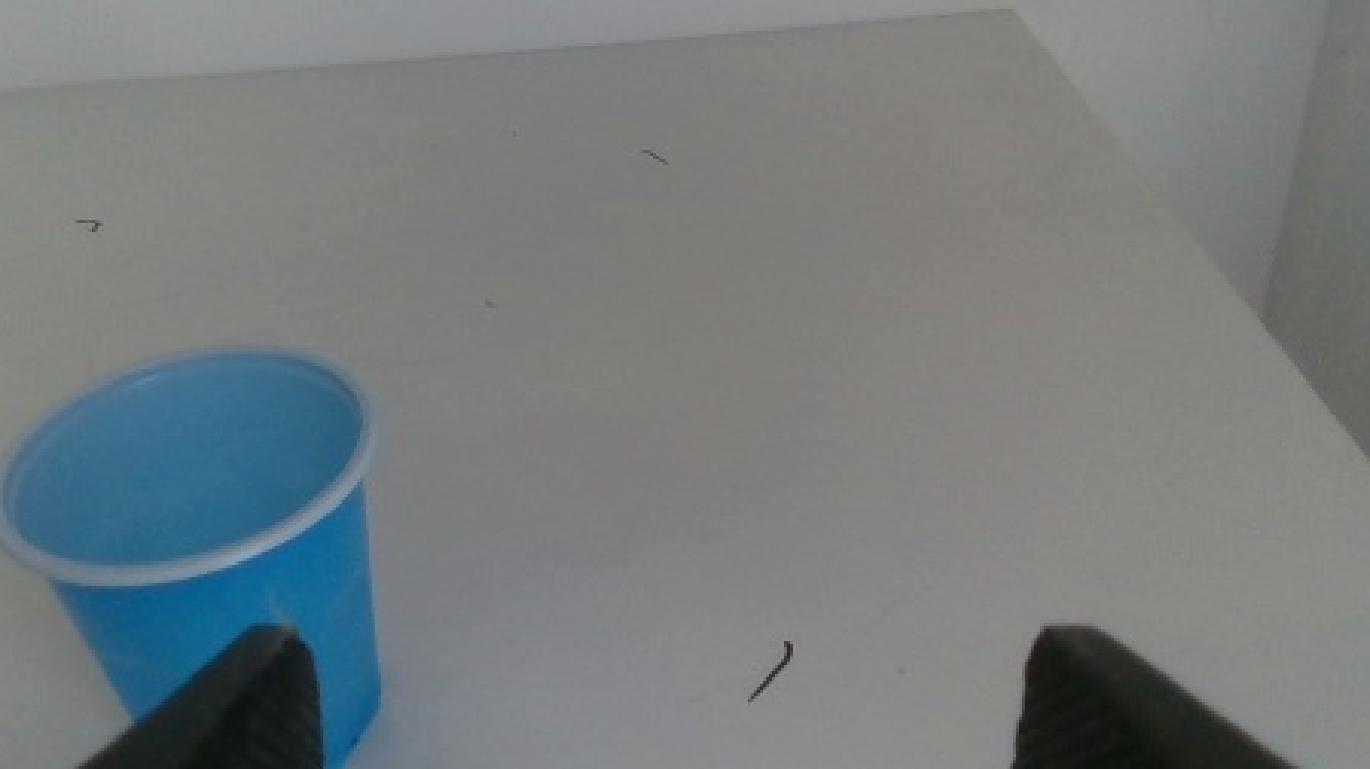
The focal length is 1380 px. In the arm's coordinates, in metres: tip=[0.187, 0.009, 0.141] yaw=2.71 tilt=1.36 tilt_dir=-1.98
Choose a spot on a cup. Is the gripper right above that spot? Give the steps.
Cup: pixel (175, 501)
Going straight down, the gripper lands: below the picture
Offset right in the picture ≈ -0.105 m
Offset up in the picture ≈ 0.147 m
Picture right, in the arm's axes = (cos(yaw), sin(yaw)) = (cos(2.71), sin(2.71)) = (-0.908, 0.418)
Picture up, in the arm's axes = (-sin(yaw), cos(yaw)) = (-0.418, -0.908)
Move = offset right × picture right + offset up × picture up = -0.105 × (-0.908, 0.418) + 0.147 × (-0.418, -0.908) = (0.034, -0.177) m
Goal = tip + move = (0.187, 0.009) + (0.034, -0.177) = (0.221, -0.168) m
Length of the move = √(0.034² + (-0.177)²) = 0.180 m
Lined up (within 0.02 m)? 0.180 ≥ 0.02, so no
